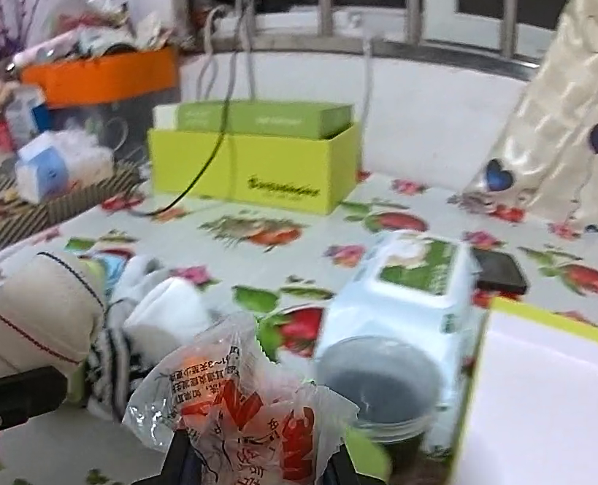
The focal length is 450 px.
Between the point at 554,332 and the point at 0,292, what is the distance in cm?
37.9

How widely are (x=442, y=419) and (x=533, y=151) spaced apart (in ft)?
1.43

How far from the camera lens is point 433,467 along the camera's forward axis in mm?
234

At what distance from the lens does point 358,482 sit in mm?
88

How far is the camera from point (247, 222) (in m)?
0.54

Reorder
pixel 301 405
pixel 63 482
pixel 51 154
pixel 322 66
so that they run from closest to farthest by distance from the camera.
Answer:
pixel 301 405 → pixel 63 482 → pixel 51 154 → pixel 322 66

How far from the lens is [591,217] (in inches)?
21.73

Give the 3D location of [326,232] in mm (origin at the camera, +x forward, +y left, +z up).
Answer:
(520, -31, 12)

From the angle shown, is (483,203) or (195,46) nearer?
(483,203)

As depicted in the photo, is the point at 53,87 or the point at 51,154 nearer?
the point at 51,154

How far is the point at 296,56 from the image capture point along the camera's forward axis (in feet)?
2.27

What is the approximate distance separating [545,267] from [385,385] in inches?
14.01

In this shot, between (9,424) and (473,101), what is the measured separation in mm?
646

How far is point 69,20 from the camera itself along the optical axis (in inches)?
26.74

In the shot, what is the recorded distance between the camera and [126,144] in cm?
76.0

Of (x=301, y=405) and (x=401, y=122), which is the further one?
(x=401, y=122)

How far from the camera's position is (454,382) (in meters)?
0.26

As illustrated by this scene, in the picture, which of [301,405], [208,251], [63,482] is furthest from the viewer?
[208,251]

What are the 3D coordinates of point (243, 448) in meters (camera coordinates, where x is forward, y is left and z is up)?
(0.103, 0.013, -0.051)

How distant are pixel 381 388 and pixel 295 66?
1.976 feet

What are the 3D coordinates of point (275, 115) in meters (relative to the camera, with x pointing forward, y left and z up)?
(0.537, 0.026, 0.157)

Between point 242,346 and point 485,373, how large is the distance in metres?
0.25

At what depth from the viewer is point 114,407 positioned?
23.8cm
